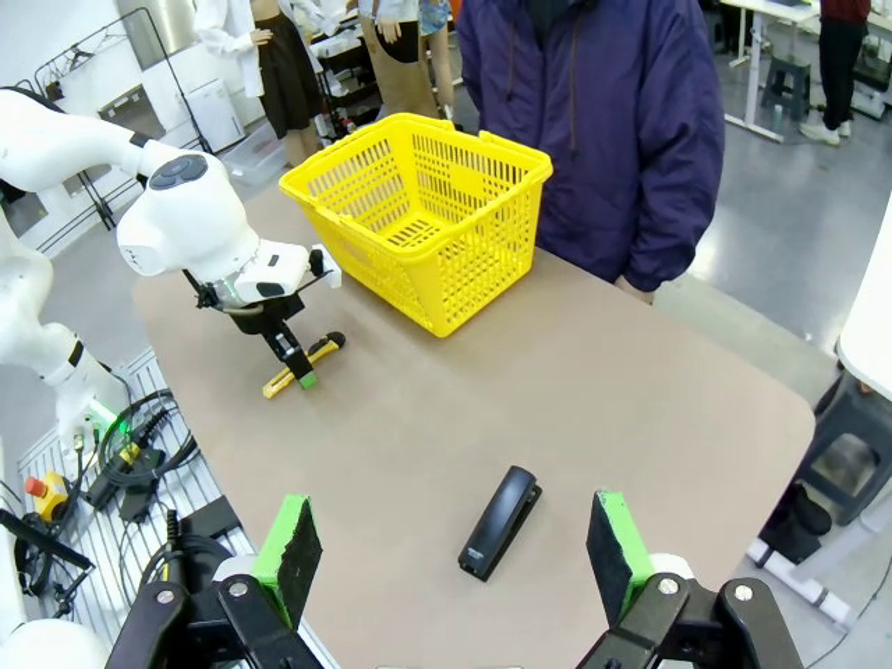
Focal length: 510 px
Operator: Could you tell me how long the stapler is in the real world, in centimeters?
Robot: 11.8 cm.
